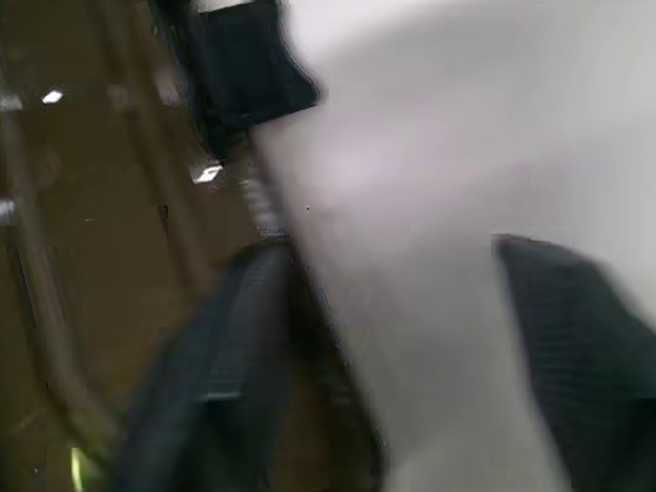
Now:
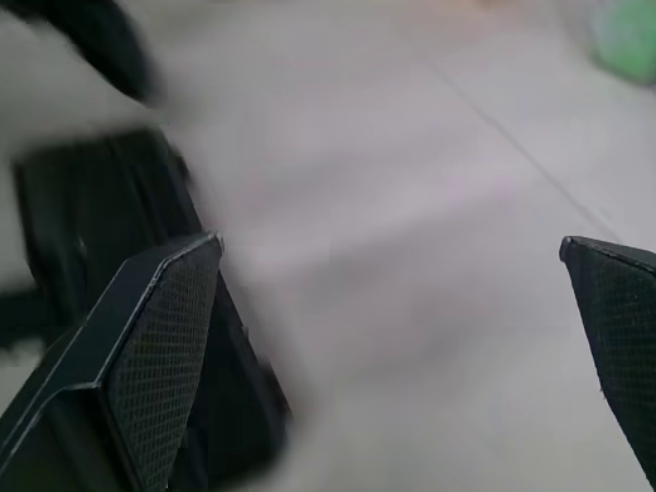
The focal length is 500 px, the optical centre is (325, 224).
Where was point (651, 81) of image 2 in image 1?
out of view
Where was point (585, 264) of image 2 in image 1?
on the gripper
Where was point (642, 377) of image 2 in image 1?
on the gripper
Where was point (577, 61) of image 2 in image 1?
out of view
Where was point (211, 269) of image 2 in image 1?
on the gripper
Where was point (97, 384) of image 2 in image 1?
on the gripper
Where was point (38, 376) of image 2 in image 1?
on the gripper
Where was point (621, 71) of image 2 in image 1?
out of view
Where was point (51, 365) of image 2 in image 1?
on the gripper
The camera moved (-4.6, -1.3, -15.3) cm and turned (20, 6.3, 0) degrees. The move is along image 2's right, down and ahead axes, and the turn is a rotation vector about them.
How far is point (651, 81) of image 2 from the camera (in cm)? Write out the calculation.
Match in image 1: out of view, so can't triangulate
Depth: about 40.1 cm
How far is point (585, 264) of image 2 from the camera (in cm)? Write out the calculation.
Match in image 1: it moves with the camera, so can't triangulate
Depth: about 9.3 cm
